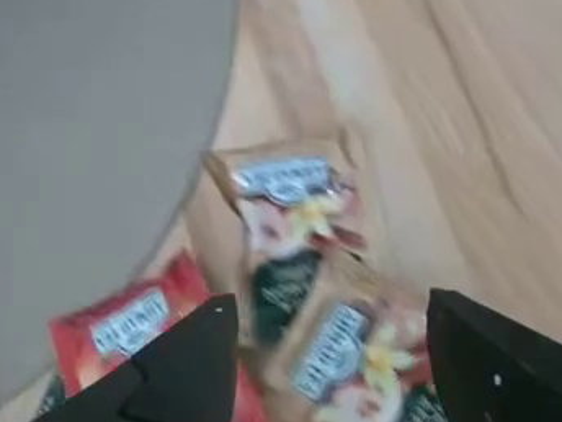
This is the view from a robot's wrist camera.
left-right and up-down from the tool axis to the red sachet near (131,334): 2.4 inches to the left, 1.8 inches down
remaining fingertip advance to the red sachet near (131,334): 2.4 inches
